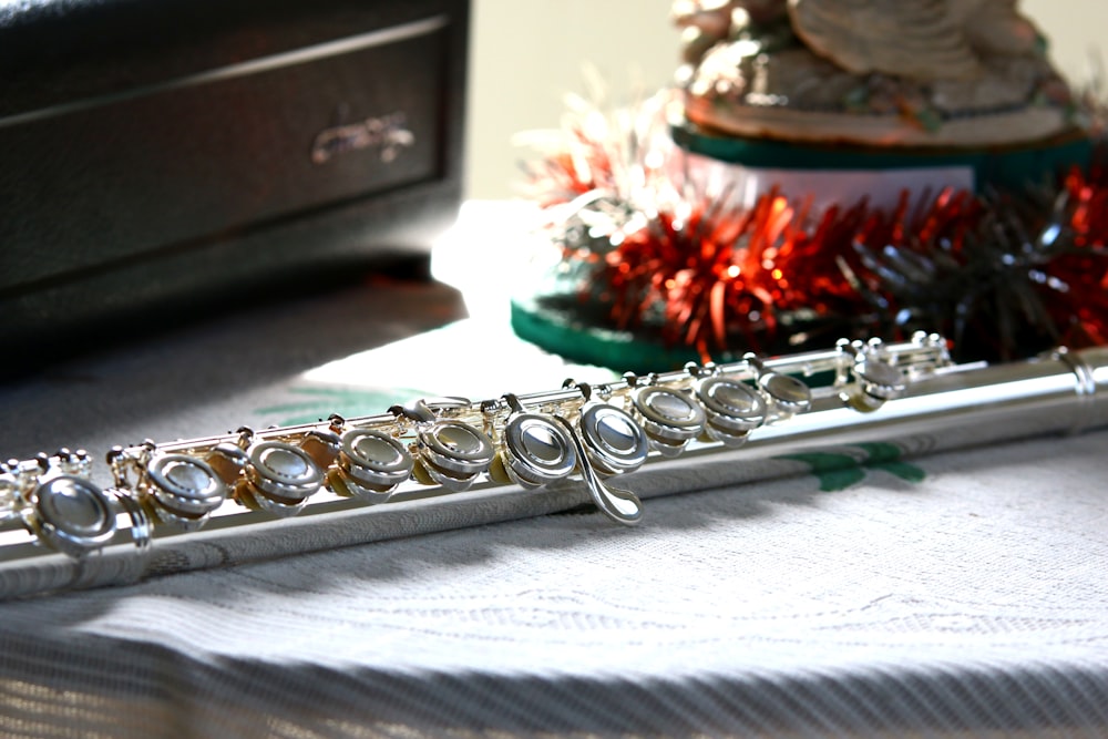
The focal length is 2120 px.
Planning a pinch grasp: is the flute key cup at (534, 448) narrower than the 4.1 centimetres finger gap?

yes

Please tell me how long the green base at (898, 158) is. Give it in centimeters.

11.9

